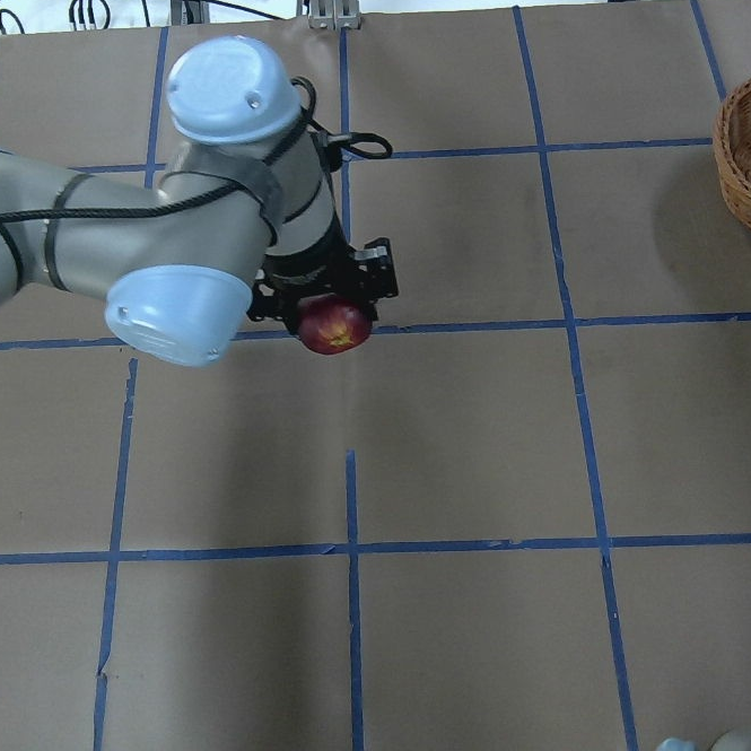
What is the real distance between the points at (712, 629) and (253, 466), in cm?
46.7
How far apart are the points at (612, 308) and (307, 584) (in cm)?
44.6
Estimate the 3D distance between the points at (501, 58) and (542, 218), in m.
0.248
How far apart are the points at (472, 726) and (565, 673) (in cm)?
9.8
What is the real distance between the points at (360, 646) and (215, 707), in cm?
14.7
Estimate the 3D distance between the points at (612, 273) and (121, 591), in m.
0.631
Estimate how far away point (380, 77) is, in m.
1.036
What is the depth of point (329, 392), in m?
0.858
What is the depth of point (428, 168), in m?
0.969
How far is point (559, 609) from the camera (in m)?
0.751
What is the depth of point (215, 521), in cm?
80.2
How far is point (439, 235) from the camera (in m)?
0.932
